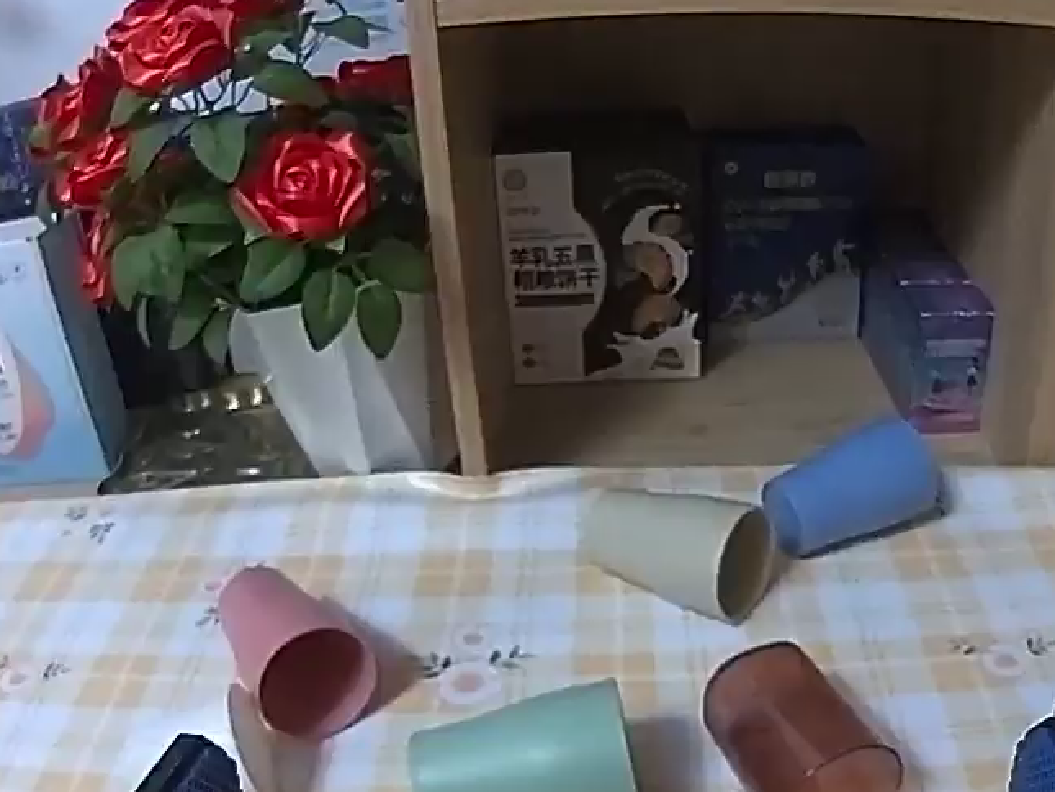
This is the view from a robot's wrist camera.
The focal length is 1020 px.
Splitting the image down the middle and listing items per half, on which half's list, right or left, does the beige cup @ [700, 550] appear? right
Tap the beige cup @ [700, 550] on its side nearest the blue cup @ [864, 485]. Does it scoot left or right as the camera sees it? left
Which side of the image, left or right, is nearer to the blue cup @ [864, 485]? right
